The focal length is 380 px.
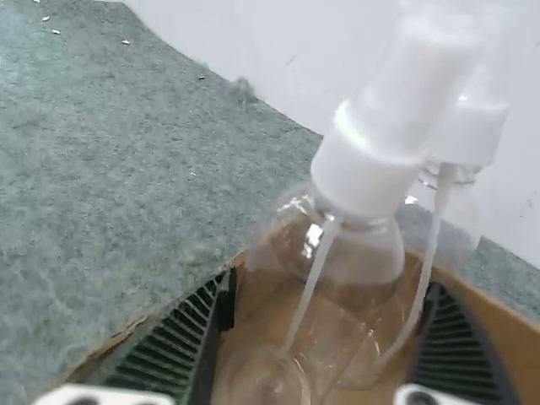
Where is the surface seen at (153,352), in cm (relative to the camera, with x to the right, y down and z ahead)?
(-2.6, 3.4, 8.8)

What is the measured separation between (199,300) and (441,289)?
70mm

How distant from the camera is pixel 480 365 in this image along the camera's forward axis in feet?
0.272

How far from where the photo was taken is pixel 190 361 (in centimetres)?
8.9

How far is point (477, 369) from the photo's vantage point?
0.082 meters

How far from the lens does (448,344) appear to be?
0.089 metres

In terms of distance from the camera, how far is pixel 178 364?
0.087 meters

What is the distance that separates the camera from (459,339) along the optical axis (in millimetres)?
91

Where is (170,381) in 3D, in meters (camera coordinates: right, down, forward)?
(-0.021, 0.038, 0.082)

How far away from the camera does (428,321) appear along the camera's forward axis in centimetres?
9.8

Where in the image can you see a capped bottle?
[338,244]

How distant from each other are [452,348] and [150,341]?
7.0 cm

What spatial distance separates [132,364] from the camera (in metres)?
0.083
